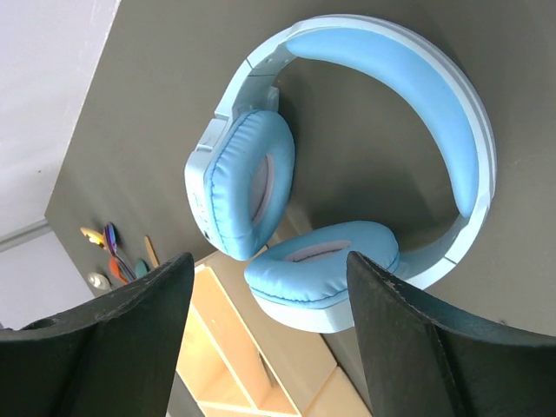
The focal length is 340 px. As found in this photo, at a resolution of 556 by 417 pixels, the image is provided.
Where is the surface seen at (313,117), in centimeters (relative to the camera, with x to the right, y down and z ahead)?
(2.7, -7.1, 25.8)

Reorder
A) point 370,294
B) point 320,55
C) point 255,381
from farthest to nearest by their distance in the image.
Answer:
point 255,381
point 320,55
point 370,294

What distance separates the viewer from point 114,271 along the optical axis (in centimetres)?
64.0

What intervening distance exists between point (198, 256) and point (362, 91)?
30.9cm

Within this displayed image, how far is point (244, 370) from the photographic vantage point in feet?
1.190

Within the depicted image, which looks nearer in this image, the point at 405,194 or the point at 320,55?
the point at 320,55

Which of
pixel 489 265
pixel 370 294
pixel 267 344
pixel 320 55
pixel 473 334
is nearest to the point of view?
pixel 473 334

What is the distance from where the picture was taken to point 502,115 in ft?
0.606

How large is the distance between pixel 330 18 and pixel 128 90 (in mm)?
300

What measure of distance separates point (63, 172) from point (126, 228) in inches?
7.81

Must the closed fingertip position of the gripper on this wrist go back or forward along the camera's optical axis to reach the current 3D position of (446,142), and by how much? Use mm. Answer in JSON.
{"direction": "forward", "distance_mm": 28}

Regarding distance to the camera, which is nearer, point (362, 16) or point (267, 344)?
point (362, 16)

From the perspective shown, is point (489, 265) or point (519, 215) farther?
point (489, 265)

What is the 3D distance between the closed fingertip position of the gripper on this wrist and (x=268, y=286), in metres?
0.083

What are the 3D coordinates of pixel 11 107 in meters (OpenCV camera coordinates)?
(-0.319, -0.125, 0.403)

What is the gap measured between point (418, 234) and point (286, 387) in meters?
0.181

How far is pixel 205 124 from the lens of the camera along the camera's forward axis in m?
0.337

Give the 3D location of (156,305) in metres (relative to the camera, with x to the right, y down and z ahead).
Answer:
(-0.036, 0.028, 0.101)

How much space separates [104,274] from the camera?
71.9cm

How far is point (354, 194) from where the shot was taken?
0.863 ft

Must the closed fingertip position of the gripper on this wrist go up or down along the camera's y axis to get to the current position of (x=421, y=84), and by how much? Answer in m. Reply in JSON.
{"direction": "up", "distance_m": 0.084}

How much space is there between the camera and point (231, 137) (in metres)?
0.220

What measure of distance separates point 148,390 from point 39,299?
3.039 feet

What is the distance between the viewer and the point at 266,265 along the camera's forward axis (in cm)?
23.8

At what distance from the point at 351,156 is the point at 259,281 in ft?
0.370

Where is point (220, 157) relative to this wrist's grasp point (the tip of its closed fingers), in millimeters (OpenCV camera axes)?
(-33, -54, 67)

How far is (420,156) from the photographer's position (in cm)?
22.1
